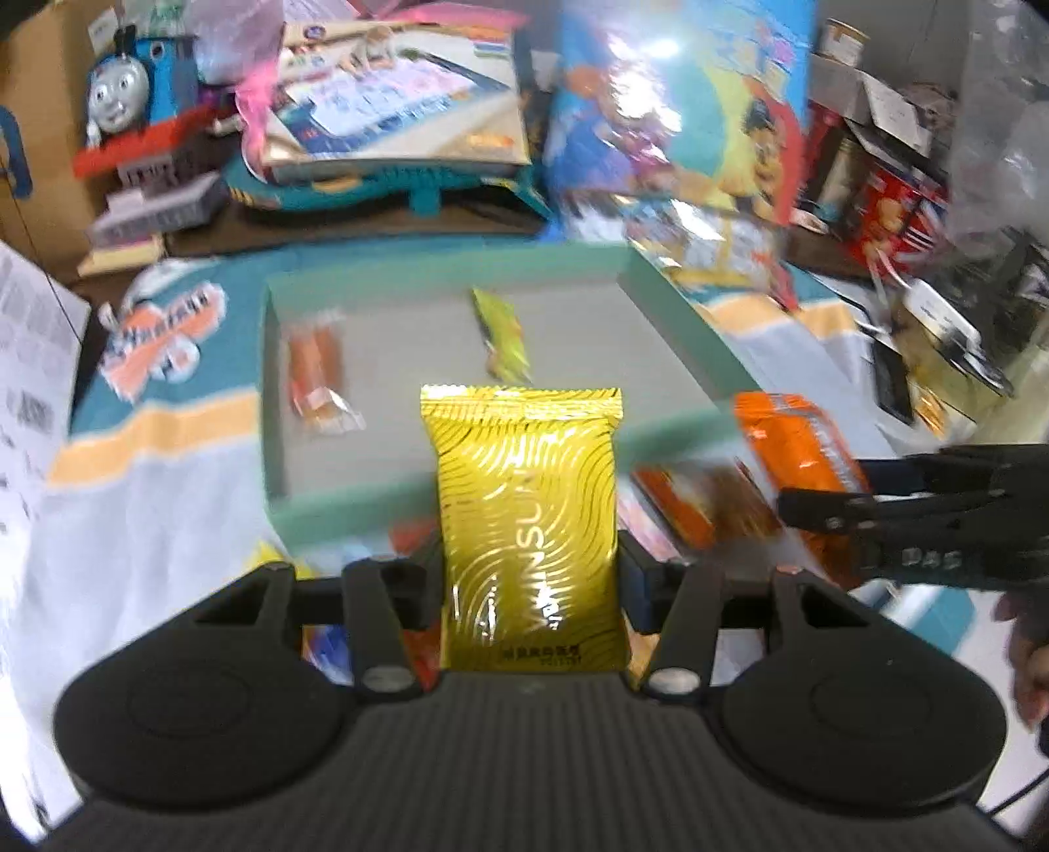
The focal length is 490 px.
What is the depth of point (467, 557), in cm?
13.6
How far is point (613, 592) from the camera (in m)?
0.135
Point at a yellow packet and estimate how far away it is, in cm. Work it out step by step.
Position in the image: (526, 471)
Edges: (441, 530), (615, 526)
Apparent size = sqrt((615 - 441)^2 + (530 - 526)^2) = 174 px
Actual size: about 5.1 cm
Distance from the camera = focal length * actual size / apparent size = 490 * 5.1 / 174 = 14.4 cm
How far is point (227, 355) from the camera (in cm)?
38.8
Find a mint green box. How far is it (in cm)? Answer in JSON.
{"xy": [602, 320], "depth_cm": 49.4}
